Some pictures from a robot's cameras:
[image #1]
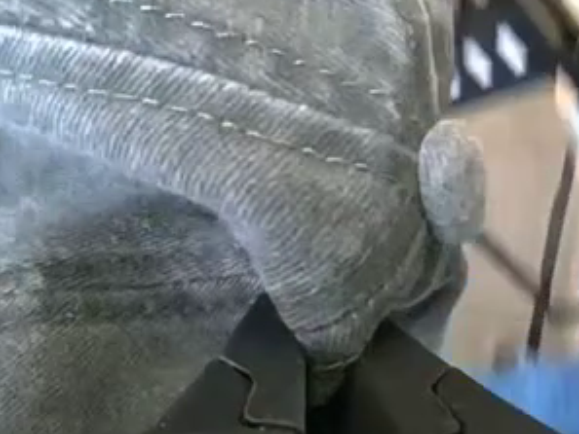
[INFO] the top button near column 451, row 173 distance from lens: 9 centimetres
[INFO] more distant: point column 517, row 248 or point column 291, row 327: point column 517, row 248
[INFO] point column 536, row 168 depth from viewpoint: 236 centimetres
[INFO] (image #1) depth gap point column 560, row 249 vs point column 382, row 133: 227 centimetres
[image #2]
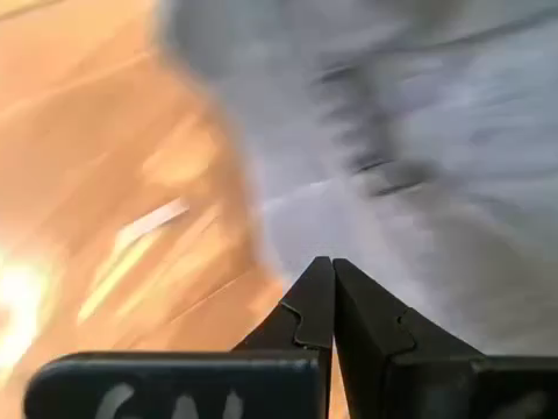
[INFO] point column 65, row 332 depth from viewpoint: 22 centimetres
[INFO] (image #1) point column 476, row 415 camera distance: 6 centimetres
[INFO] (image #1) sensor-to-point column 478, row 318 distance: 197 centimetres
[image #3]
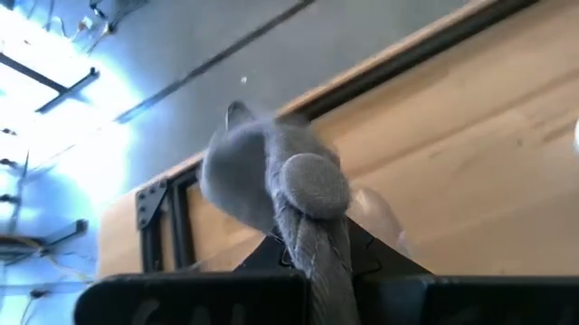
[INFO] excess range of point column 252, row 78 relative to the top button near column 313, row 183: 164 centimetres
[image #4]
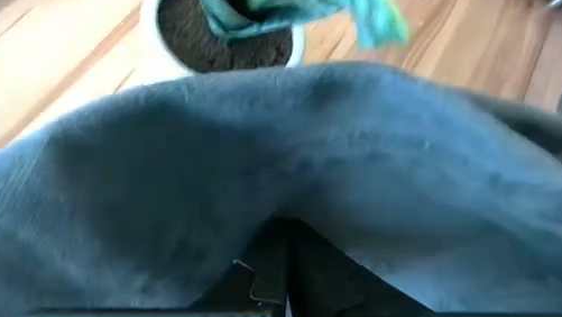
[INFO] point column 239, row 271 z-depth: 7 centimetres
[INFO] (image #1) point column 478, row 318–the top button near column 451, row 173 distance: 198 centimetres
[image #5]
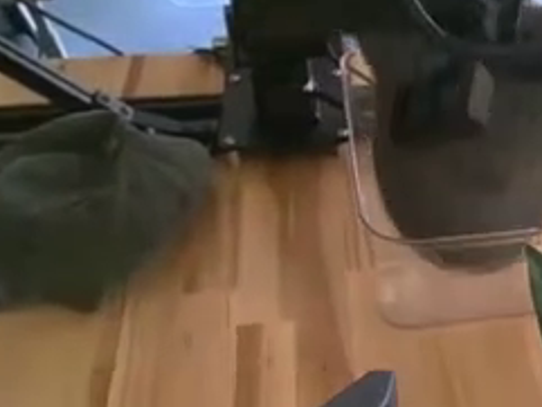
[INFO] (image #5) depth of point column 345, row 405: 9 centimetres
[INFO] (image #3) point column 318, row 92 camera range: 39 centimetres
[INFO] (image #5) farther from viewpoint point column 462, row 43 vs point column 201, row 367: point column 201, row 367
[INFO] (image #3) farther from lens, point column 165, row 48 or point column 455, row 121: point column 165, row 48
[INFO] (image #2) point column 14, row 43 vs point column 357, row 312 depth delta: 13 centimetres
